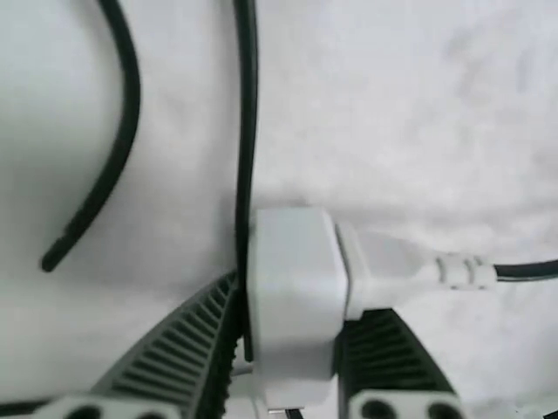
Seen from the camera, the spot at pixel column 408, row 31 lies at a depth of 8 cm.
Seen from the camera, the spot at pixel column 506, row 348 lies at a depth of 16 cm.
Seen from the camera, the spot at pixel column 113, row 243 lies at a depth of 10 cm.
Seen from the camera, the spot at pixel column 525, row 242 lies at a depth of 13 cm.
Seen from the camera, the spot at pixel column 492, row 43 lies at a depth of 9 cm.
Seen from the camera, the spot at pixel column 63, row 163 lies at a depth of 9 cm.
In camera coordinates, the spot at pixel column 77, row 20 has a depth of 7 cm.
